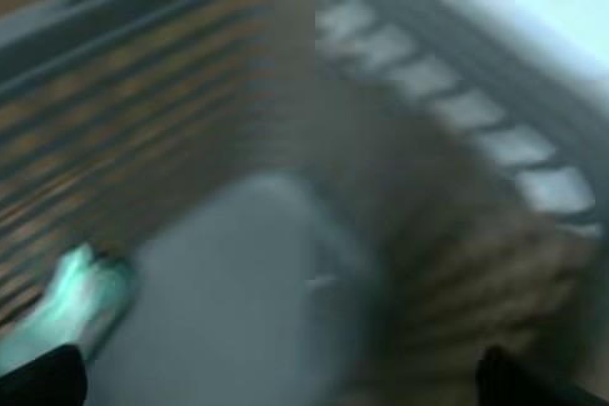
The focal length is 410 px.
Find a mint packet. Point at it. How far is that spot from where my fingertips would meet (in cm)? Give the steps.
Where the fingertips would meet: pixel (274, 369), depth ≈ 9.5 cm
Mint packet: pixel (63, 306), depth ≈ 35.1 cm
Ahead = object depth − fingertip depth = 35.1 − 9.5 = 25.6 cm
Right of the fingertips ≈ -18.6 cm
Down from the fingertips ≈ 3.6 cm
Total distance = √(ahead² + right² + down²) = √(25.6² + (-18.6)² + 3.6²) = 31.8 cm
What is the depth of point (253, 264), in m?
0.432
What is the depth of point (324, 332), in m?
0.408
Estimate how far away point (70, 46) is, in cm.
24.0
